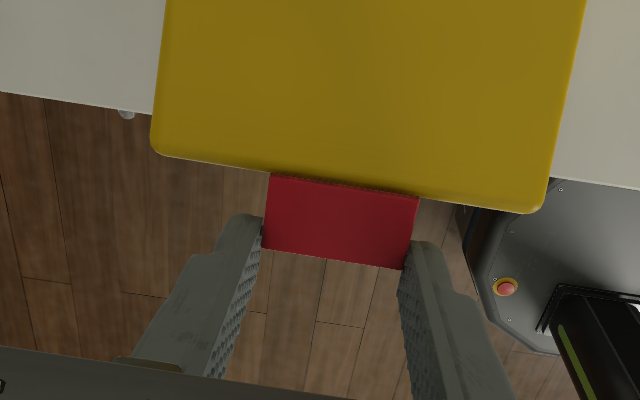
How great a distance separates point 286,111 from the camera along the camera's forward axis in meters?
0.144

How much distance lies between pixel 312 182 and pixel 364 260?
0.029 meters

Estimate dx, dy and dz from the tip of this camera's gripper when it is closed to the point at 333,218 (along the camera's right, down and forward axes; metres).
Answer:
(0.000, -0.012, -0.012)

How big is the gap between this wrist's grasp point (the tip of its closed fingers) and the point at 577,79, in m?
0.186

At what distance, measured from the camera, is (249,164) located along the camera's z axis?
5.79 inches

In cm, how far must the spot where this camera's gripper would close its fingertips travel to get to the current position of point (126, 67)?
18.5

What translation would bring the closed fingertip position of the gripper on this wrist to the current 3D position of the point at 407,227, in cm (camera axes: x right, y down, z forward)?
(2.2, -0.9, -1.2)

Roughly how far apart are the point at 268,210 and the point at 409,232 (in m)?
0.042

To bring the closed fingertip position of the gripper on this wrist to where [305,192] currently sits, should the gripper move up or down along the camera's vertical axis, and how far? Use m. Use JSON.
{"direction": "up", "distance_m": 0.020}

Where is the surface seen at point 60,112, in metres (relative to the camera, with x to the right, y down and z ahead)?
(-0.596, -0.201, 1.178)

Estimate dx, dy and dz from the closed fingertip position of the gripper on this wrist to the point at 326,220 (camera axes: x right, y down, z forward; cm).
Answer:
(-0.2, -1.2, -1.2)

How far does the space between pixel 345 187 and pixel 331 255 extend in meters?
0.022

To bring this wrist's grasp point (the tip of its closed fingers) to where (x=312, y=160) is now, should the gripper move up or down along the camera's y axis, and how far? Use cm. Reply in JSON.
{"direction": "up", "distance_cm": 2.9}

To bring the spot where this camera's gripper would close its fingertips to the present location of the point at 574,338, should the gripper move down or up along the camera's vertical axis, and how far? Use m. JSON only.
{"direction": "down", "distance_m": 0.235}

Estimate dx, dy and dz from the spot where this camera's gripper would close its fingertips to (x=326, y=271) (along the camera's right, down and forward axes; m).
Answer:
(0.014, 0.172, 1.199)

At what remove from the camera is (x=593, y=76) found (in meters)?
0.267

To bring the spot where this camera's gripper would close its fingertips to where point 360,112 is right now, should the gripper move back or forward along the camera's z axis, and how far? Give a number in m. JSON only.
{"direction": "back", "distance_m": 0.019}

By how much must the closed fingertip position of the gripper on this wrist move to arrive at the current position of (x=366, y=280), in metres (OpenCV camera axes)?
(0.120, 0.197, 1.205)

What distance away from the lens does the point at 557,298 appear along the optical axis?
1.012 m

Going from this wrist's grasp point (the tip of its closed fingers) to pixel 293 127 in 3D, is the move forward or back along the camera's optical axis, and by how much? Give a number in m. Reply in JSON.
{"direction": "back", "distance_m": 0.018}
